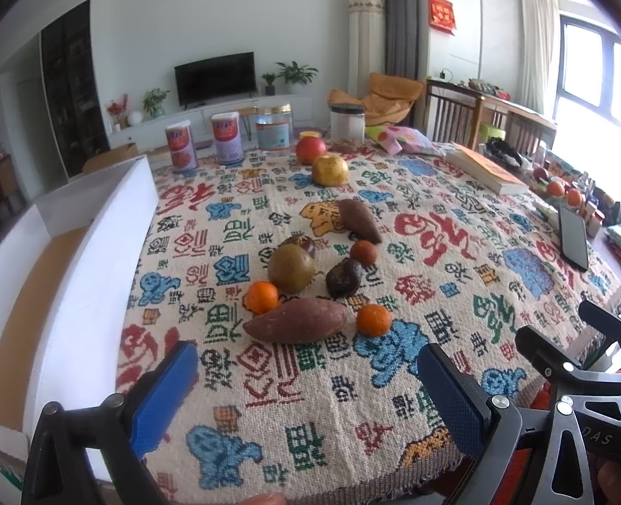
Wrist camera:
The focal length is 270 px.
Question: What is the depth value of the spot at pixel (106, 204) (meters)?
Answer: 0.261 metres

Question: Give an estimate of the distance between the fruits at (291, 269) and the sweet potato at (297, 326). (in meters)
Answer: 0.063 metres

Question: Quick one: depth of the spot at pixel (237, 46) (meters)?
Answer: 2.159 metres

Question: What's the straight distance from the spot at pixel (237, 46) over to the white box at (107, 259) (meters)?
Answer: 3.011 metres

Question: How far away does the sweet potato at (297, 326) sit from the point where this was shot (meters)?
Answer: 0.218 metres

